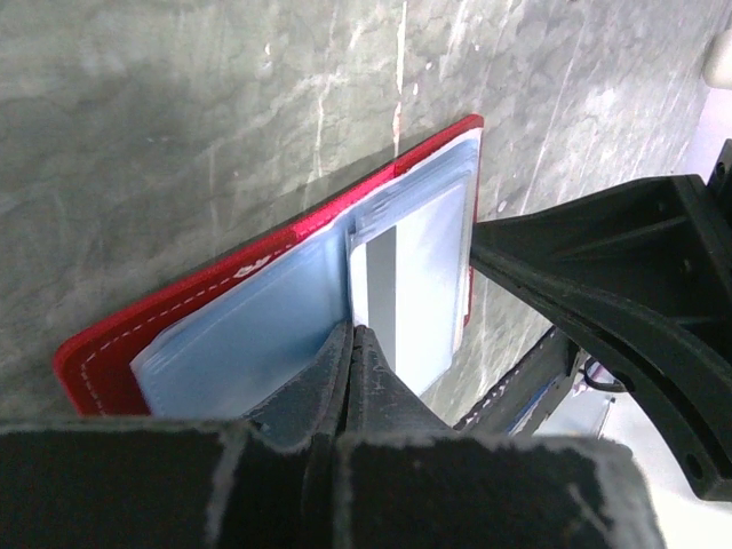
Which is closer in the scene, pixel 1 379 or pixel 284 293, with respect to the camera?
pixel 1 379

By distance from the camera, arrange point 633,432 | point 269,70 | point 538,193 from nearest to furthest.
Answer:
point 269,70 < point 538,193 < point 633,432

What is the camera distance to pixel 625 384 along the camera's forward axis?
17.1cm

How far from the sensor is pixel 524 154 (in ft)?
0.771

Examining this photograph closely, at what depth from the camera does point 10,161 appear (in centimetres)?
8.2

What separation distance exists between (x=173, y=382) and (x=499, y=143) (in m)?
0.161

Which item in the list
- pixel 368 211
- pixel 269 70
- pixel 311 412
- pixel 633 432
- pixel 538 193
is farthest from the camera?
pixel 633 432

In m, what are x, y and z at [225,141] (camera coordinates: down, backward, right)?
(-0.030, -0.111, -0.031)

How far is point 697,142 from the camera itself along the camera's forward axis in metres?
0.641

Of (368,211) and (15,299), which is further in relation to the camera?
(368,211)

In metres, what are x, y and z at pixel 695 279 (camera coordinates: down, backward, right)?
(0.002, -0.155, 0.106)

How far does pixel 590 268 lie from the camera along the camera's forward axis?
174mm

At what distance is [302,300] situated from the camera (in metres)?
0.138

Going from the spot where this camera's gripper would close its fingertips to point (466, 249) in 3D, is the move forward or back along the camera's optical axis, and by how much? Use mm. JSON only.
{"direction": "forward", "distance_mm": 41}

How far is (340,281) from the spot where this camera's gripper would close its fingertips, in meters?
0.017

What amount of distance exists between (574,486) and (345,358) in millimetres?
83

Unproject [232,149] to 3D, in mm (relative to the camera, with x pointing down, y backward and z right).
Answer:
(-29, -113, -30)

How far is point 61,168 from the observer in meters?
0.089

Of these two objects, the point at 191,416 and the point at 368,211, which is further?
the point at 368,211

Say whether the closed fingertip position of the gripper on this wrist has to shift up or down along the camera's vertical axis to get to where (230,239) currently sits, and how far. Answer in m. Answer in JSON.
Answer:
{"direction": "up", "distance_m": 0.027}

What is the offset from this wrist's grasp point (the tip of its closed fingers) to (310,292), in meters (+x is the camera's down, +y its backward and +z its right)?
(-0.013, 0.009, -0.013)

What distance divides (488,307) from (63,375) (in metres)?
0.210

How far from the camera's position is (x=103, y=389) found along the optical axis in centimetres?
10.5

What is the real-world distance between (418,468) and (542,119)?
0.236 metres

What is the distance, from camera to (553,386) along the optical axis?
43.9 cm

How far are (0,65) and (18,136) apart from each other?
1.1 centimetres
